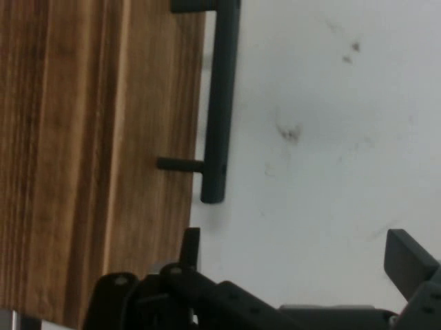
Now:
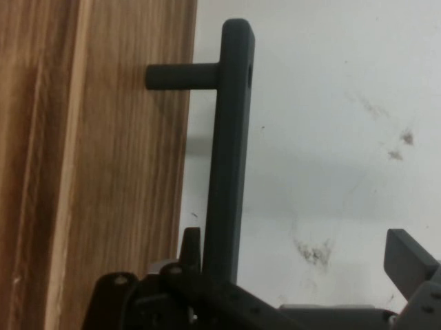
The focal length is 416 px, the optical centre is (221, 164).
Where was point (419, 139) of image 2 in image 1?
[364, 47]
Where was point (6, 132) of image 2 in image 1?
[88, 32]
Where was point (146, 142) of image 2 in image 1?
[171, 51]
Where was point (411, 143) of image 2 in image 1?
[357, 50]
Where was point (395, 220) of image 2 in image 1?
[344, 105]
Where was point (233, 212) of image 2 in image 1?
[225, 89]
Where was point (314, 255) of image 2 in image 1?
[290, 134]
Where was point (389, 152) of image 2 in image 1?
[343, 58]
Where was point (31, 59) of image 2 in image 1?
out of view
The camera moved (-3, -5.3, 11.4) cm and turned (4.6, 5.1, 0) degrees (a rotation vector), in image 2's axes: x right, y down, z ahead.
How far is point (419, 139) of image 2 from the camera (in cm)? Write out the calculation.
In image 1: (364, 47)
Lens distortion: small
Corrected for the turn = (364, 47) rotated by (-4.6, -5.1, 0) degrees = (321, 85)
Shift in x = 321 − 419 = -98 px
Pixels from centre = 321 − 221 = 100 px
Depth = (focal length × move right − pixels from centre × move ahead) / shift = (416 × (-3) − 100 × 11.4) / (-98) = (-1248 − 1140) / (-98) = -2388 / (-98) = 24.4 cm
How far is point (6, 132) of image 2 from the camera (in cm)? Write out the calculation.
In image 1: (88, 32)
Lens distortion: small
Corrected for the turn = (88, 32) rotated by (-4.6, -5.1, 0) degrees = (49, 64)
Shift in y = 64 − 132 = -68 px
Pixels from centre = 64 − 164 = -100 px
Depth = (focal length × move down − pixels from centre × move ahead) / shift = (416 × (-5.3) − (-100) × 11.4) / (-68) = (-2204.8 − (-1140)) / (-68) = -1064.8 / (-68) = 15.7 cm
